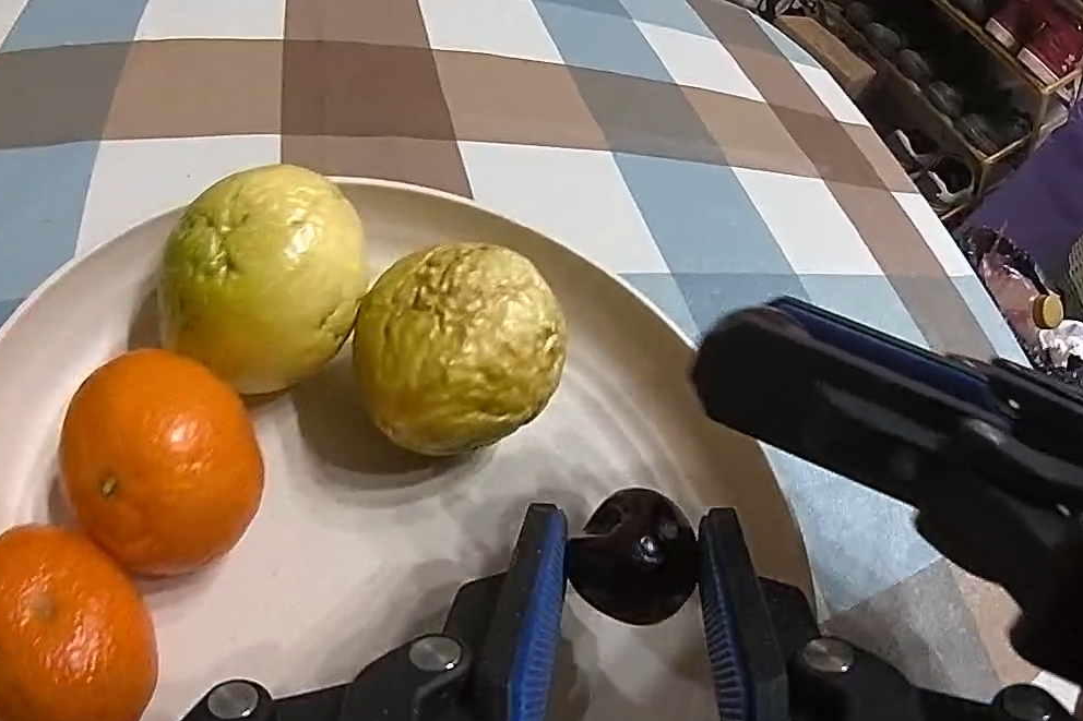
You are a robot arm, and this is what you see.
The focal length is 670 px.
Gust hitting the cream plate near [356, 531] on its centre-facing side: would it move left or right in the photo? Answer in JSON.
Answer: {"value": "left"}
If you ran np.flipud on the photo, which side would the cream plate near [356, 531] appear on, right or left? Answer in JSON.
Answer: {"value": "left"}
